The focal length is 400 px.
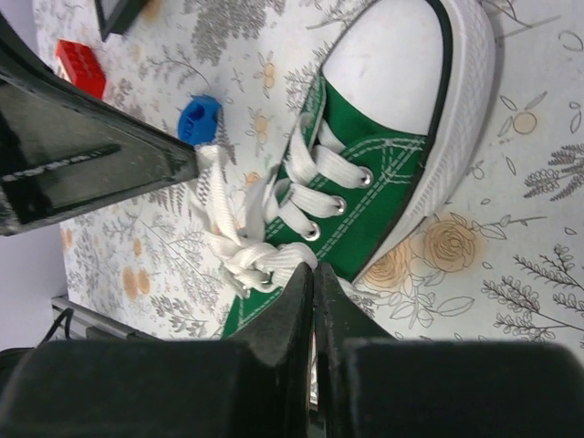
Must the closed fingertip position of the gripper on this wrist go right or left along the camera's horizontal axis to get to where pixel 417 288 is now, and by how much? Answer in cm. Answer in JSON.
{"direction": "right", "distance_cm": 5.8}

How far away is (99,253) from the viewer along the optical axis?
54.6 cm

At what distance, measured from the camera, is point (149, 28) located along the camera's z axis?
0.384 metres

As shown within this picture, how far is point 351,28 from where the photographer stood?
0.180m

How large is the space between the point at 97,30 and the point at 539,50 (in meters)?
0.481

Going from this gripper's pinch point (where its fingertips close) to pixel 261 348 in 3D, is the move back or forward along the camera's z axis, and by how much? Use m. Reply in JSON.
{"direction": "back", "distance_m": 0.075}

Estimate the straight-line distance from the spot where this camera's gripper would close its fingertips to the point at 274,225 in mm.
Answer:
47

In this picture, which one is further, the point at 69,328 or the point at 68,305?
the point at 68,305

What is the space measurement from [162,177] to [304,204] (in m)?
0.072

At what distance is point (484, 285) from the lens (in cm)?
18.1

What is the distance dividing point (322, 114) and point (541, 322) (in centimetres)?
13.7

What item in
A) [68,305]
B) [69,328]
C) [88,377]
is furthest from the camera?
[68,305]

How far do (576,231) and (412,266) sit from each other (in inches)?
3.05

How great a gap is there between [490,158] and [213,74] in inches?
8.92

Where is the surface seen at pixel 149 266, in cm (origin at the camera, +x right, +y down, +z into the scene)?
(-15.4, 5.2, 43.8)

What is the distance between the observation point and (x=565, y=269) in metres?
0.156

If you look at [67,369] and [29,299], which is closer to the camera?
[67,369]

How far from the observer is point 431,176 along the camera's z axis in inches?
6.51

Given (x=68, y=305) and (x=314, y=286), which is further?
(x=68, y=305)

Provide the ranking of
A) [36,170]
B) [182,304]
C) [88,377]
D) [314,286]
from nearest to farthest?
[88,377], [314,286], [36,170], [182,304]

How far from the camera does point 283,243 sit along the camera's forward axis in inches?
7.46

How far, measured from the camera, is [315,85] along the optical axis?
198mm

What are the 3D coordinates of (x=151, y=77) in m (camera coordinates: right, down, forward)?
(-0.134, -0.137, 0.390)

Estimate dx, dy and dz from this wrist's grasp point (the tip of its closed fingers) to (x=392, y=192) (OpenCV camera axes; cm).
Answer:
(3.6, -3.1, 2.2)

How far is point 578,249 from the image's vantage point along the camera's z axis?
15.2 cm

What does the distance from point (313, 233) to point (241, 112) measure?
0.151 meters

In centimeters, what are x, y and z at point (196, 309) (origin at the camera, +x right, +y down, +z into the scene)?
(-8.8, 8.5, 37.5)
